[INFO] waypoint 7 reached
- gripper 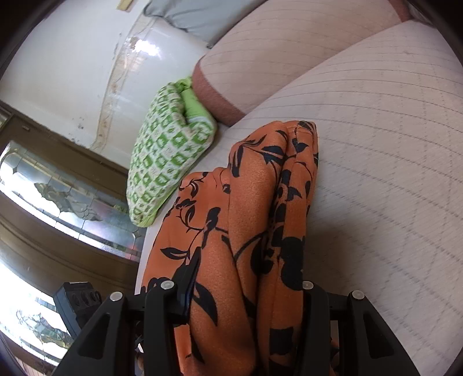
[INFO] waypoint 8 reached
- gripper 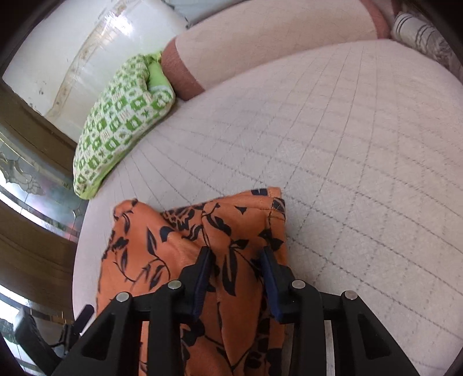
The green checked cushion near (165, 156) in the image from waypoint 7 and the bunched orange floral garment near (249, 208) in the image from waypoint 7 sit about 480 mm from each other.
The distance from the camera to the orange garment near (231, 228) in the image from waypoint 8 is 125 mm.
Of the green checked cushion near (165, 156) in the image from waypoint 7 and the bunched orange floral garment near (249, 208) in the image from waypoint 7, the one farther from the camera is the green checked cushion.
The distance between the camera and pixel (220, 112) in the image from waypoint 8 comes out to 319 mm.
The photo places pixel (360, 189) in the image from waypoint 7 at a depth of 152 mm.
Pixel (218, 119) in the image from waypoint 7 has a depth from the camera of 537 mm.
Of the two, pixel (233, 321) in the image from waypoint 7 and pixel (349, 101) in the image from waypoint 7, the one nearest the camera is pixel (233, 321) in the image from waypoint 7.
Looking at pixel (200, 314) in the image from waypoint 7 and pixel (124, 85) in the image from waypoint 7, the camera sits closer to pixel (200, 314) in the image from waypoint 7.
